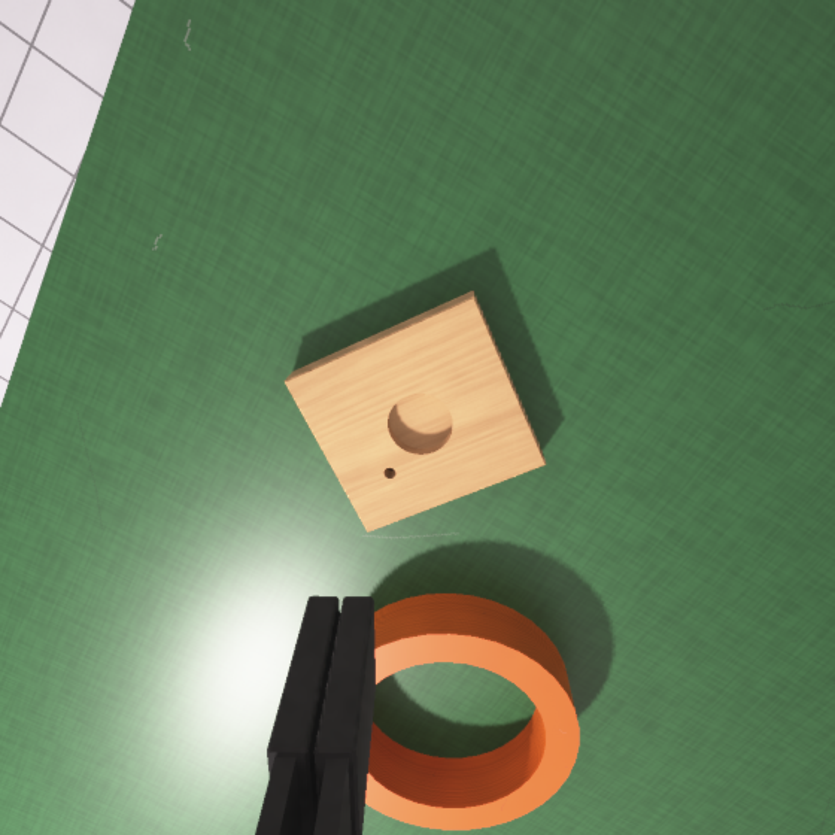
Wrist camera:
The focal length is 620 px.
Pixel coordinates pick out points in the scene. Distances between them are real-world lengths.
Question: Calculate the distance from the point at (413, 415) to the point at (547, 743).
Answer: 14 centimeters

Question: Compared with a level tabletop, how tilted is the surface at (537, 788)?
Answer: 0 deg

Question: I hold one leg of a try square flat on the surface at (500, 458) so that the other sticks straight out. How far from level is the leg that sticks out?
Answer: 90 deg

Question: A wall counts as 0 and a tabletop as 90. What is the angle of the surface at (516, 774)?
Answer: 0 deg

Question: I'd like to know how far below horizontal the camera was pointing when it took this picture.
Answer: 69 deg

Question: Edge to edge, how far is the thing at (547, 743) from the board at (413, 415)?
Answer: 4 centimeters

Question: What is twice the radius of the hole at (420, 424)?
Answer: 2 centimeters

